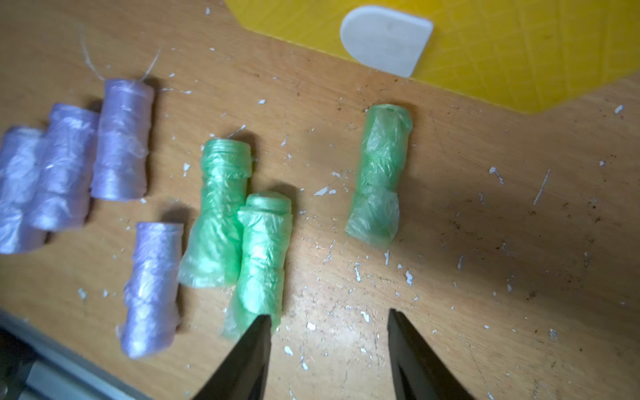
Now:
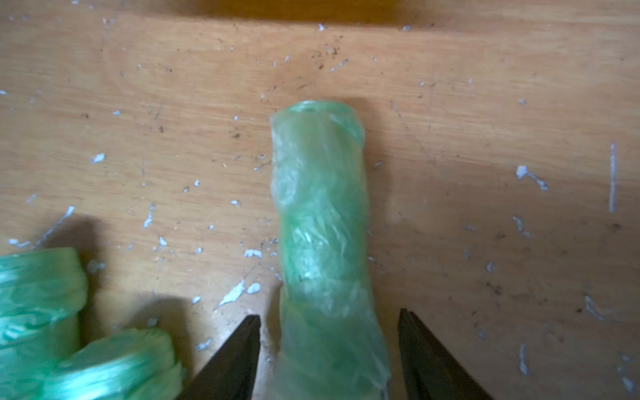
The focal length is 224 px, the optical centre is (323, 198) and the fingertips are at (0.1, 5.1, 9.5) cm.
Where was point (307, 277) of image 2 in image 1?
[371, 184]
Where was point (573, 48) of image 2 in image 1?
[549, 107]
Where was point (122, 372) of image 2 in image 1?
[279, 204]
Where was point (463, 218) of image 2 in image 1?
[451, 186]
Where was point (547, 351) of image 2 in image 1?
[473, 262]
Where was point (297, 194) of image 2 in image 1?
[377, 146]
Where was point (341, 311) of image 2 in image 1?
[383, 202]
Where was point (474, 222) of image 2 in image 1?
[457, 189]
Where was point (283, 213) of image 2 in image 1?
[367, 153]
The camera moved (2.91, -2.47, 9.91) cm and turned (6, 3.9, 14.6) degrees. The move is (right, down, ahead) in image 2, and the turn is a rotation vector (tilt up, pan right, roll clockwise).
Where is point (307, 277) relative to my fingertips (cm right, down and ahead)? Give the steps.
In image 1: (371, 184)
Lens distortion: small
Corrected for the turn = (371, 184) rotated by (-6, -3.9, -14.6) degrees = (353, 198)
Disparity in y = 198 - 277 = -79 px
Pixels from centre = 198 - 198 = 0 px
Depth = (focal length × move down - pixels from centre × move ahead) / disparity = (224 × (-2.47) - 0 × 9.91) / (-79) = (-553.28 - 0) / (-79) = -553.28 / (-79) = 7.0 cm
Right of the camera ≈ -0.5 cm
Down from the camera ≈ 2.3 cm
From the fingertips = (right, down, depth) - fingertips = (-0.5, 2.3, 7.0) - (0.1, 5.1, 9.5) = (-0.6, -2.8, -2.5) cm
Between the fingers? no
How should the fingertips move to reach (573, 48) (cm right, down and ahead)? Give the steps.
In image 1: (549, 107)
Lens distortion: small
Corrected for the turn = (549, 107) rotated by (-6, -3.9, -14.6) degrees = (488, 91)
Disparity in x = 488 - 573 = -85 px
Pixels from centre = 488 - 323 = 165 px
Depth = (focal length × move right - pixels from centre × move ahead) / disparity = (224 × 2.91 - 165 × 9.91) / (-85) = (651.84 - 1635.15) / (-85) = -983.31 / (-85) = 11.6 cm
Right of the camera ≈ 13.0 cm
Down from the camera ≈ -7.3 cm
From the fingertips = (right, down, depth) - fingertips = (13.0, -7.3, 11.6) - (0.1, 5.1, 9.5) = (12.9, -12.4, 2.1) cm
Between the fingers? no
